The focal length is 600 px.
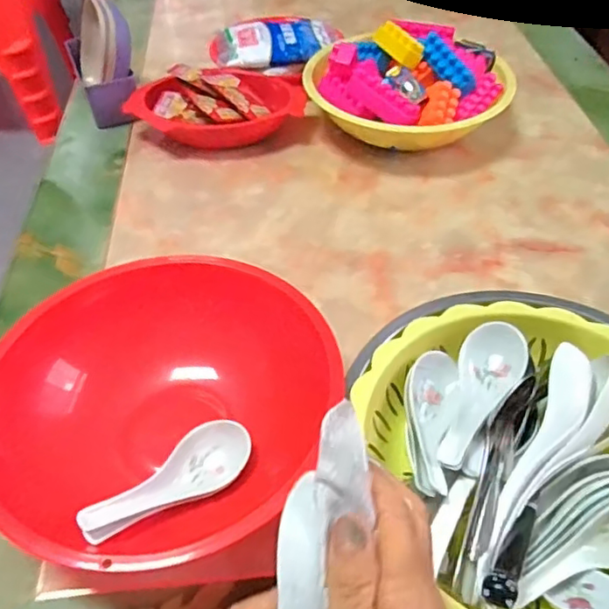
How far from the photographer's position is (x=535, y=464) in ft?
1.27

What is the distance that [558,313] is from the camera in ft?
1.51

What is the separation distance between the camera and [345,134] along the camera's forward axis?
758 mm

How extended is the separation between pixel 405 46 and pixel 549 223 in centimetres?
26.8

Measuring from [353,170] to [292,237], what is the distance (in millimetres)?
138

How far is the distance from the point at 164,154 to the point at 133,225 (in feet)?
0.45

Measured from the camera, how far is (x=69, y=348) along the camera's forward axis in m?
0.43

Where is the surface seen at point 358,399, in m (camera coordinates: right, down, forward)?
(0.037, 0.065, 0.410)

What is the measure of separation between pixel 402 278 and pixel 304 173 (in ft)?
0.66

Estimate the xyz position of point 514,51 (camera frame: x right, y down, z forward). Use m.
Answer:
(0.314, -0.380, 0.897)

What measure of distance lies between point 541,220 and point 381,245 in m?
0.18

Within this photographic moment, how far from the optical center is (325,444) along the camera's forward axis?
0.858 feet

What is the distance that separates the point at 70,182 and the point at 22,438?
0.39m

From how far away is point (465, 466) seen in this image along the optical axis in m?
0.40

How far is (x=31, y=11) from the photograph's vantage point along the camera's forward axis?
1.49 m

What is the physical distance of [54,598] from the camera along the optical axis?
391 millimetres

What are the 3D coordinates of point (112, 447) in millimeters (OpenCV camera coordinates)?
(-139, 104, 433)

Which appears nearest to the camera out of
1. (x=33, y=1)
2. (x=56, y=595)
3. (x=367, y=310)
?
(x=56, y=595)

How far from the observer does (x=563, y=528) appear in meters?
0.38

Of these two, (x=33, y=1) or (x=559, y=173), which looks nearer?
(x=559, y=173)

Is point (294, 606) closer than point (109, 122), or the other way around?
point (294, 606)

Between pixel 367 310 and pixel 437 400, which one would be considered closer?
pixel 437 400

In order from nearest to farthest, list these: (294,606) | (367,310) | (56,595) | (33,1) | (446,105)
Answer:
(294,606) → (56,595) → (367,310) → (446,105) → (33,1)
